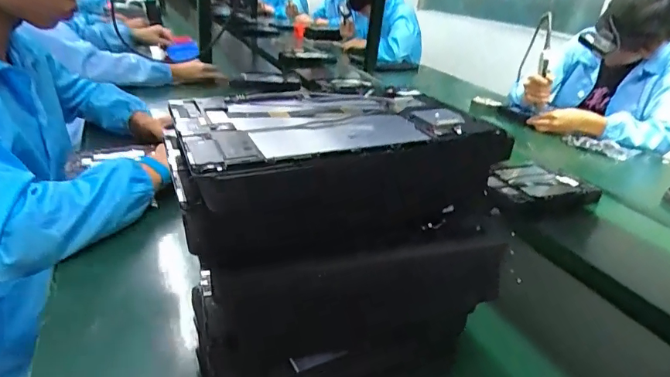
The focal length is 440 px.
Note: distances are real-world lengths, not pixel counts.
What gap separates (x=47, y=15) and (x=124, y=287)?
0.647 metres

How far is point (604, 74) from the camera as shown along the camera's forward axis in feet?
5.118

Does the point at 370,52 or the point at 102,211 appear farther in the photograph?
the point at 370,52

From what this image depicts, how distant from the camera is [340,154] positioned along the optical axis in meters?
0.285

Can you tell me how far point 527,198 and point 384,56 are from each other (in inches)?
57.86

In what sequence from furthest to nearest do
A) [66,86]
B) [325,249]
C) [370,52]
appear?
[370,52], [66,86], [325,249]

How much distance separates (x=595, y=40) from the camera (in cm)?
135.4

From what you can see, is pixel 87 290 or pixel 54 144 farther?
pixel 54 144

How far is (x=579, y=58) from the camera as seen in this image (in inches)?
64.07

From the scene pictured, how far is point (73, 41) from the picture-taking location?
1577mm

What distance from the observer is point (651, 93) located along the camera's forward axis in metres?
1.467

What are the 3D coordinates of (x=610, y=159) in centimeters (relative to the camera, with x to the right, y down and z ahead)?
(77.2, -8.1, 121.9)

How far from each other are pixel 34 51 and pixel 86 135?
0.245 meters

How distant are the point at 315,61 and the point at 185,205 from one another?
2542 millimetres

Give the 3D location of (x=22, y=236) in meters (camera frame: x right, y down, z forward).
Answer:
(-0.405, 0.062, 0.564)

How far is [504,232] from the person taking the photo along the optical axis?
36.88 inches

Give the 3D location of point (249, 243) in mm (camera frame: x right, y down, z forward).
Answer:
(-59, 38, 300)

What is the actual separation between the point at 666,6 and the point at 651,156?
0.437 meters

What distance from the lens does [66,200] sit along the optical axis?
60.9 cm

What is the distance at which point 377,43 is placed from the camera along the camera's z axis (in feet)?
6.587

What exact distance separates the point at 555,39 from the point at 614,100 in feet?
0.982

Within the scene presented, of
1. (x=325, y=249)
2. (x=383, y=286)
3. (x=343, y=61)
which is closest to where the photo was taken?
(x=325, y=249)

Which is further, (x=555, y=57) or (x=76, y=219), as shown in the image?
(x=555, y=57)
